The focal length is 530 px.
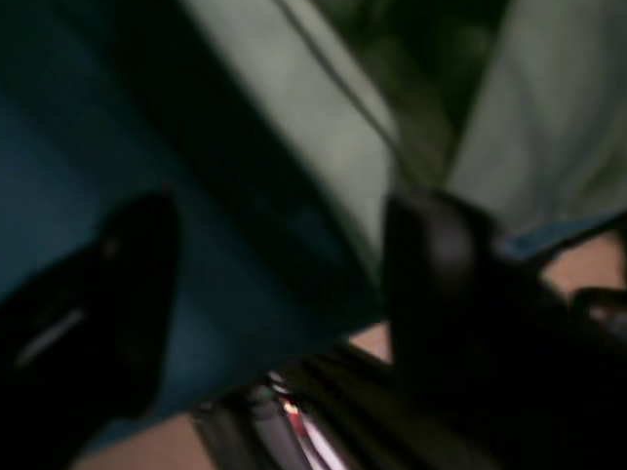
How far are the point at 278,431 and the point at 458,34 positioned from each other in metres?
0.79

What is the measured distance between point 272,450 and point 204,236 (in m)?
0.78

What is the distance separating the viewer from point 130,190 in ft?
0.51

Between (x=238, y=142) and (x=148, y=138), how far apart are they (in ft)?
0.09

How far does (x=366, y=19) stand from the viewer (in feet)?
0.56

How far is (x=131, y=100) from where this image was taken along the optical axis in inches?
6.23

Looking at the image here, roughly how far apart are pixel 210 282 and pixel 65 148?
0.187 feet

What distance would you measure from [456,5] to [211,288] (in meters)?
0.12

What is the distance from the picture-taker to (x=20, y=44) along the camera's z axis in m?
0.15

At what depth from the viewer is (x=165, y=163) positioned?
0.16m

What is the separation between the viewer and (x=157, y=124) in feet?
0.52

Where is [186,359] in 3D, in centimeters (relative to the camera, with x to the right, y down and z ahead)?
(-3.9, 3.8, 16.0)

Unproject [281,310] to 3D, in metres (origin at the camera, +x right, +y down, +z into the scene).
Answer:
(-0.010, 0.024, 0.165)

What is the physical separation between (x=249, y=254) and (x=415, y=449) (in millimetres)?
146

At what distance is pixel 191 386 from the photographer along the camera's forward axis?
0.16m

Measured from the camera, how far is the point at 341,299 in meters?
0.17

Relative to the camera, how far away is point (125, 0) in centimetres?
15.9

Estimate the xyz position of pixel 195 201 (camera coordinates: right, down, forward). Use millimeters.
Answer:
(-36, -10, 161)
